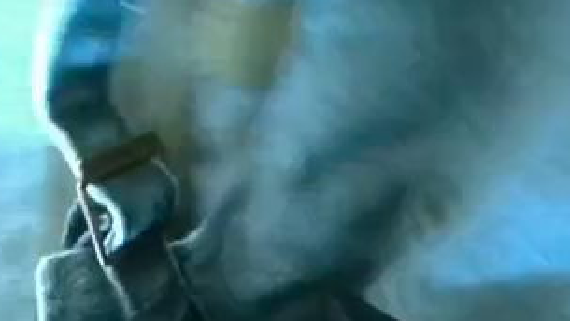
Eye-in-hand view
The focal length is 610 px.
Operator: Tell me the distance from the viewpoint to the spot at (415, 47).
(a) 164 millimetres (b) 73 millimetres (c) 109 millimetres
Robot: c
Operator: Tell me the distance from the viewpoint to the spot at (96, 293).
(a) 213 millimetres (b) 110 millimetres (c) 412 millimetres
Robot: b
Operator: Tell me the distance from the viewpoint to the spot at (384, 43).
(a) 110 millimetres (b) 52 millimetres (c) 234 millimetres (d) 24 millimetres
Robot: a
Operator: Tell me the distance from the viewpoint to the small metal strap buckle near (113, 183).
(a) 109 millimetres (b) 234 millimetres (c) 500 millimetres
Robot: a
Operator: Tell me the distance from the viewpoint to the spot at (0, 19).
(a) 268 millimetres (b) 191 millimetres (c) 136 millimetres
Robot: c
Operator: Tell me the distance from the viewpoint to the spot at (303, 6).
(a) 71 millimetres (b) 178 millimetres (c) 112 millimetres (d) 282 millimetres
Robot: c
